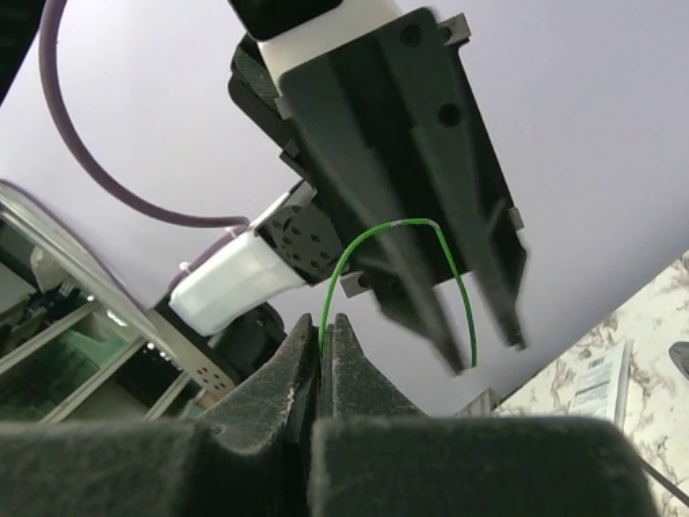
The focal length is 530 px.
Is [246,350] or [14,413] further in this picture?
[14,413]

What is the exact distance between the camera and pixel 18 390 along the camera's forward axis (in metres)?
2.331

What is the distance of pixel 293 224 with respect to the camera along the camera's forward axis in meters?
0.332

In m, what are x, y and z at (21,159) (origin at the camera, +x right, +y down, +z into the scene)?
(-0.556, -0.170, 0.910)

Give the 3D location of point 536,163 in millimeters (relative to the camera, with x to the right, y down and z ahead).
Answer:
(264, -131, 725)

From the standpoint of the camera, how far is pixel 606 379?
24.87 inches

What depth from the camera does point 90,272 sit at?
36.51 inches

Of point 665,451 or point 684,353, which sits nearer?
point 684,353

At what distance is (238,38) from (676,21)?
56.8cm

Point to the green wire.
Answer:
[381,228]

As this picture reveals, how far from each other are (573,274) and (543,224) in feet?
0.293

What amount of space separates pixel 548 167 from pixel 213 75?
1.632 ft

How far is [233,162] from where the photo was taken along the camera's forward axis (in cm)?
82.3

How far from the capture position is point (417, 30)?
0.613 ft

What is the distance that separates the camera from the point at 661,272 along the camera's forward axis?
74.0 cm

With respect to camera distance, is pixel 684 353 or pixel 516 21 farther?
pixel 516 21

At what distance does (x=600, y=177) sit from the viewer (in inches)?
28.05

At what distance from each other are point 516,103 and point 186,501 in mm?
742
